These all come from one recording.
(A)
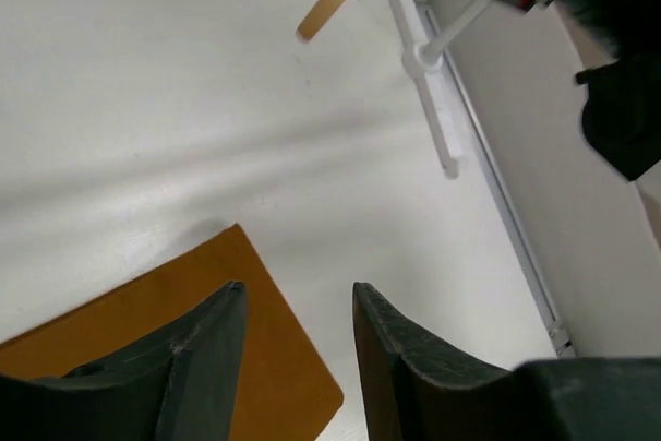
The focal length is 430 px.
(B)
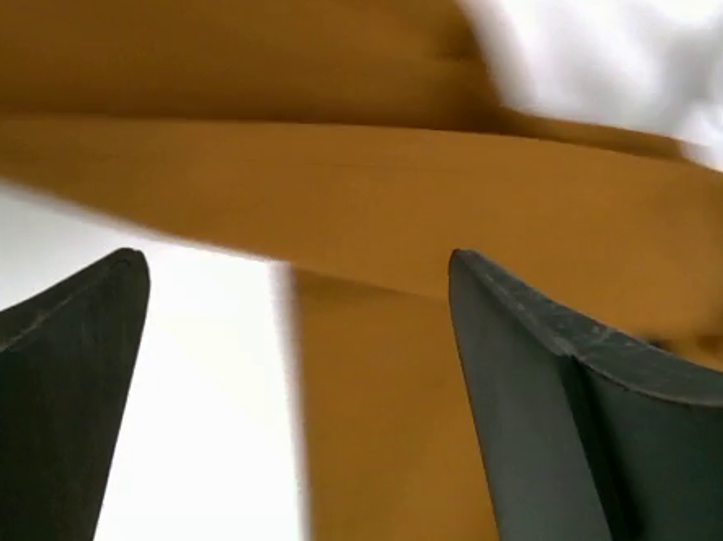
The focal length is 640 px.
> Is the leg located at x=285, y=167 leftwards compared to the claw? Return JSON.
{"answer": true}
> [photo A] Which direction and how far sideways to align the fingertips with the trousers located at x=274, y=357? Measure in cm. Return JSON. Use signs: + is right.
{"right_cm": -3.6}
